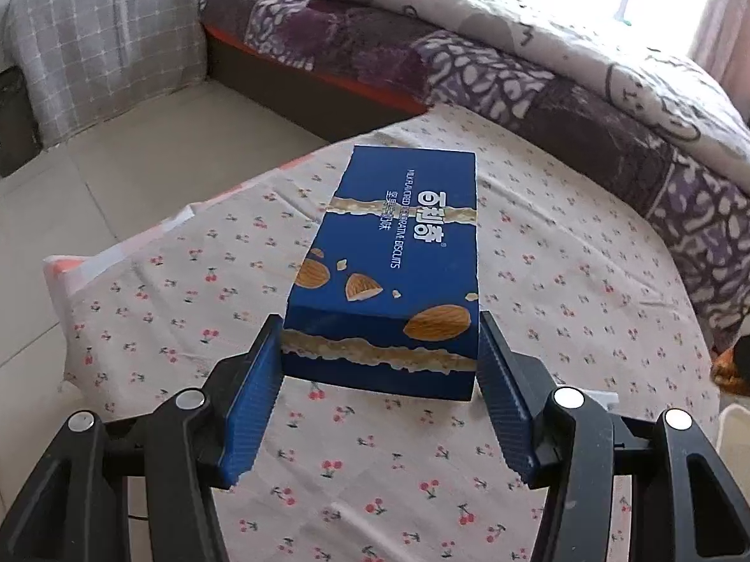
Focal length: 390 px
Straight-line distance, the blue almond biscuit box at pixel [382, 311] to the grey checked cover at pixel [113, 36]: 132.2 centimeters.
The straight-line distance between the cherry-print cloth at pixel [382, 513] and the purple quilt at pixel [718, 237] is 62.2 centimeters.
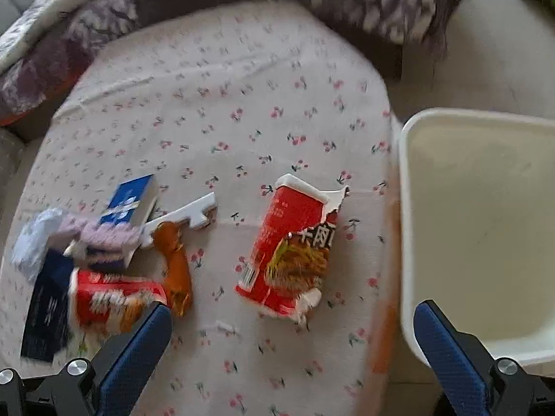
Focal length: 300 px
Straight-line distance, the torn red noodle cup at pixel [282, 276] to the white bin at pixel [508, 241]: 35.5 centimeters.
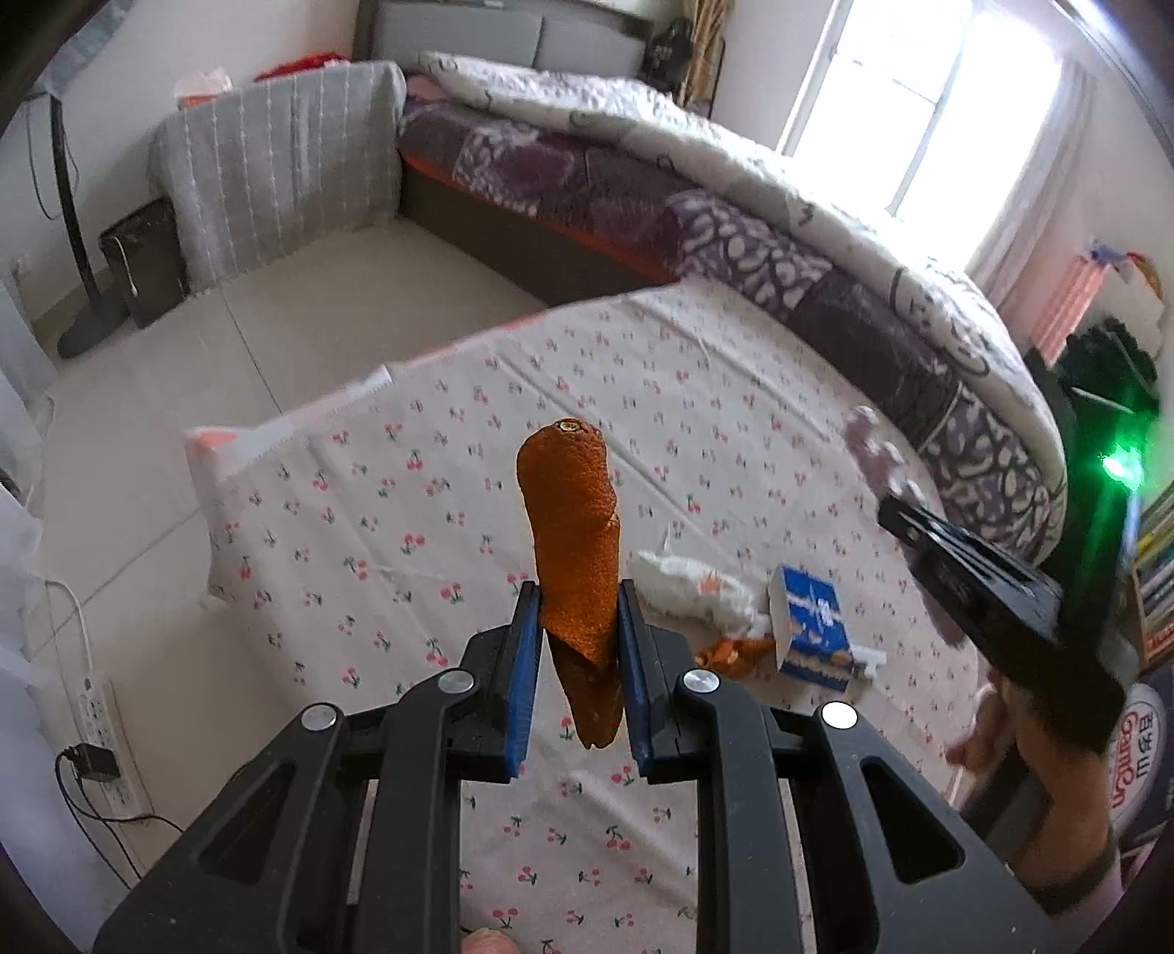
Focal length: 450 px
Straight-line distance, the purple quilt at pixel [560, 180] to the small orange peel scrap at pixel [569, 494]: 82.5 centimeters.
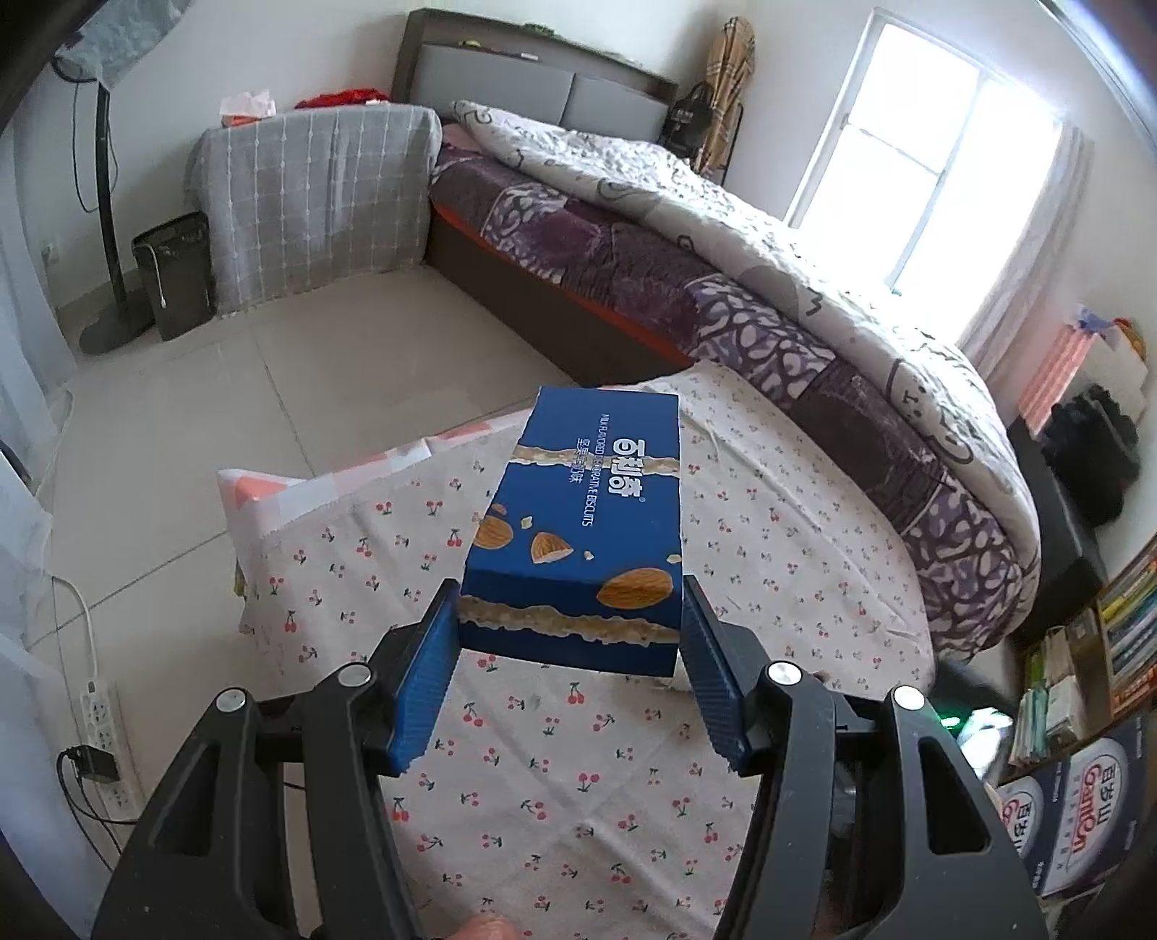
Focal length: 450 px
Straight-line distance, the grey checked cover at pixel [315, 197] to the purple quilt at pixel [572, 243]: 71.1 centimeters.
